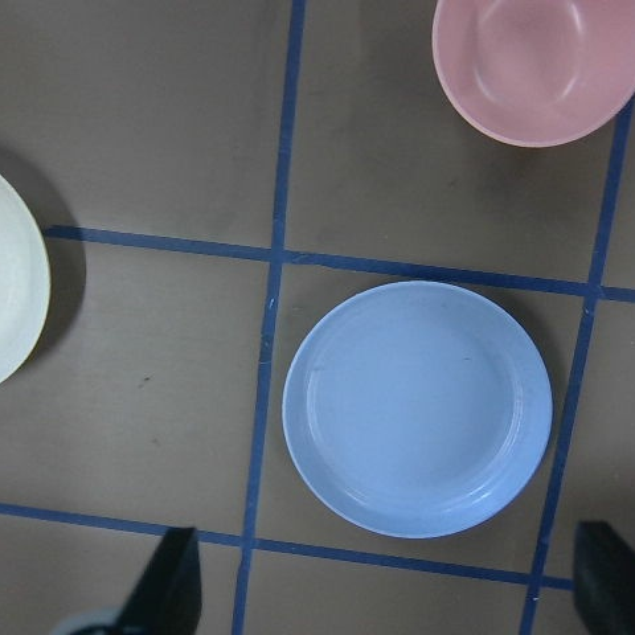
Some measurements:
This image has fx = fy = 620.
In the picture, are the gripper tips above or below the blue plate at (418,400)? In the picture, the gripper tips are below the blue plate at (418,400).
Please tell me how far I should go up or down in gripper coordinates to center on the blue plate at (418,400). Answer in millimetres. It's 42 millimetres down.
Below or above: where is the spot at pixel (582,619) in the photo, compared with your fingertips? In the photo, the spot at pixel (582,619) is below the fingertips.
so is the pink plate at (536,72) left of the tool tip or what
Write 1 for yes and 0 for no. 0
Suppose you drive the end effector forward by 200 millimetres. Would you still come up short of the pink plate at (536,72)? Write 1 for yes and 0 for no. 1
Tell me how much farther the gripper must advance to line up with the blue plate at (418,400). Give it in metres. 0.316 metres ahead.
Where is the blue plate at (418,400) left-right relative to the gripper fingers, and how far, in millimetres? 50 millimetres right or so.
